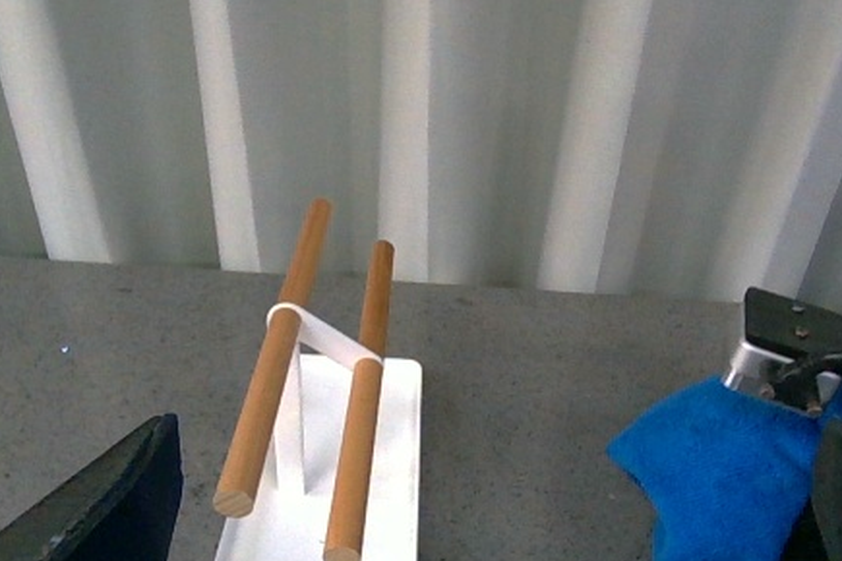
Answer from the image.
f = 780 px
Q1. I'm trying to aim at the towel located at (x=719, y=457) — tell me the sideways and up/down shift.
a: 10.3 centimeters to the right and 13.0 centimeters down
b: 10.3 centimeters to the left and 13.0 centimeters up
c: 10.3 centimeters to the left and 13.0 centimeters down
d: 10.3 centimeters to the right and 13.0 centimeters up
A1. a

Q2. Along the approach axis only, how far from the fingertips to the towel?
a: 14.0 centimeters
b: 27.8 centimeters
A2. a

